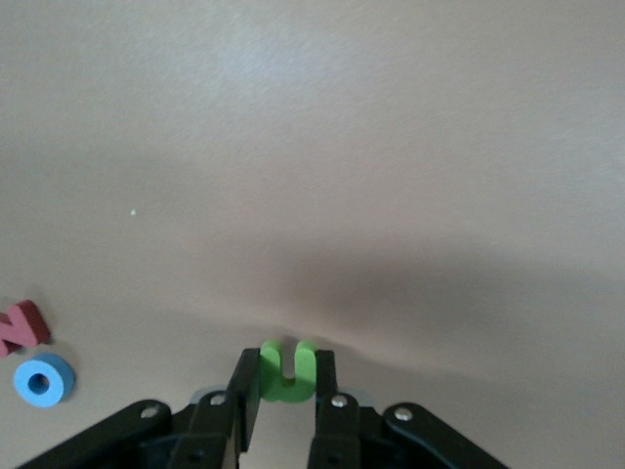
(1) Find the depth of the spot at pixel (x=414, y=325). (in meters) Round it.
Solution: Around 0.17 meters.
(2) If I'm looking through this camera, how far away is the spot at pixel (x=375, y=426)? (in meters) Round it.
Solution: Around 0.11 meters.
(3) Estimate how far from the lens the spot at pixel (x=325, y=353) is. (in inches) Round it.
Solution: Around 6 inches.
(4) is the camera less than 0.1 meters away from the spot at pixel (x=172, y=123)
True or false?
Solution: False.
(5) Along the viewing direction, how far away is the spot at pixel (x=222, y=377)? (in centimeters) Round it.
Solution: Around 18 centimeters.
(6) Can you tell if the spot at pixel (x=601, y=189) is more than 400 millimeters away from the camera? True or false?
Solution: False.
